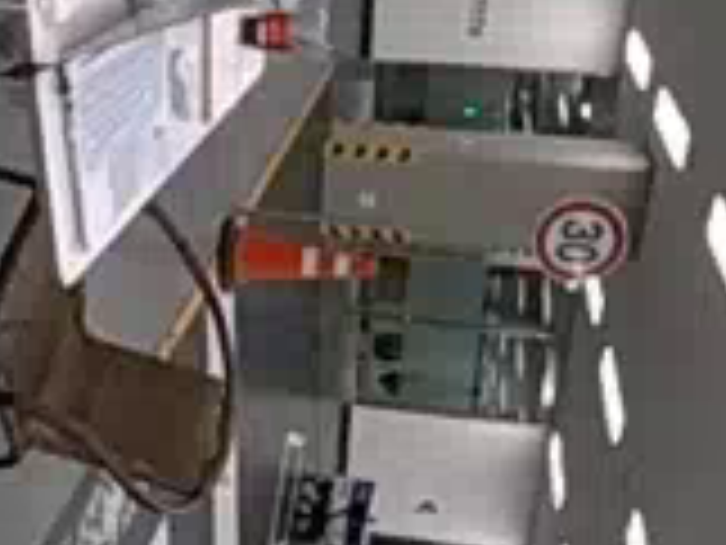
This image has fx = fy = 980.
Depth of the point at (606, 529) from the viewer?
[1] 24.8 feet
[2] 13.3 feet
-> 1
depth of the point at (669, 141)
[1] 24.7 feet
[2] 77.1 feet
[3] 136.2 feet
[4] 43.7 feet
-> 1
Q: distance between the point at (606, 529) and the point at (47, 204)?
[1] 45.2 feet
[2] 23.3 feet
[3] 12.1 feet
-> 2
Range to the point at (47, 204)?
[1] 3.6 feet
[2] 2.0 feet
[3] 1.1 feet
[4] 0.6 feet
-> 1
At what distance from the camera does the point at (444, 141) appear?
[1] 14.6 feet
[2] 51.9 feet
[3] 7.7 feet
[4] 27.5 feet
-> 4
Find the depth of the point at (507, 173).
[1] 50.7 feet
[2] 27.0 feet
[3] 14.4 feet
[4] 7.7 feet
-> 2
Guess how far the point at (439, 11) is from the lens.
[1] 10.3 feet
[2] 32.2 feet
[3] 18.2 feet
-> 2
